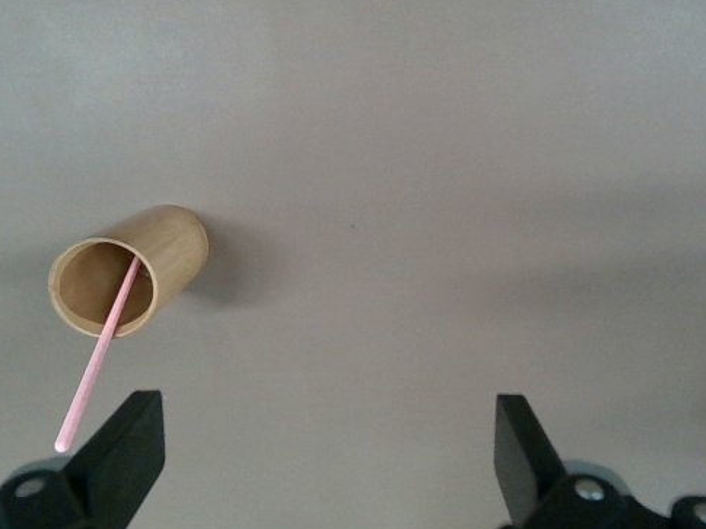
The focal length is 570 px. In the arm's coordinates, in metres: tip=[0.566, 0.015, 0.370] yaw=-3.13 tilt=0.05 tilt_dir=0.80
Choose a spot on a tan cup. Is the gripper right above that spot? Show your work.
Tan cup: pixel (167, 235)
Where the gripper would land: (370, 206)
Offset right in the image ≈ -0.169 m
Offset up in the image ≈ -0.013 m
Image right, in the arm's axes = (cos(yaw), sin(yaw)) = (cos(-3.13), sin(-3.13)) = (-1.000, -0.012)
Image up, in the arm's axes = (-sin(yaw), cos(yaw)) = (0.012, -1.000)
Move = offset right * image right + offset up * image up = -0.169 * (-1.000, -0.012) + (-0.013) * (0.012, -1.000) = (0.169, 0.015) m
Target = tip + move = (0.566, 0.015) + (0.169, 0.015) = (0.735, 0.030) m
Distance to move = sqrt(0.169^2 + 0.015^2) = 0.170 m
Lined up (within 0.02 m)? 0.170 >= 0.02, so no
